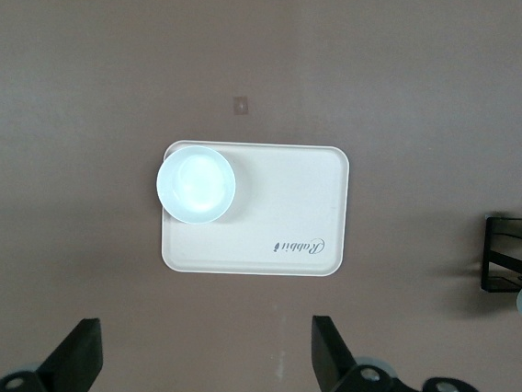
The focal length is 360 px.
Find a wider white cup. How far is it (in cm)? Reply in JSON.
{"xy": [196, 180], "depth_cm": 57.4}
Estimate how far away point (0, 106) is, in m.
0.57
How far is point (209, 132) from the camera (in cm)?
58.7
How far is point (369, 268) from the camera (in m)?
0.61
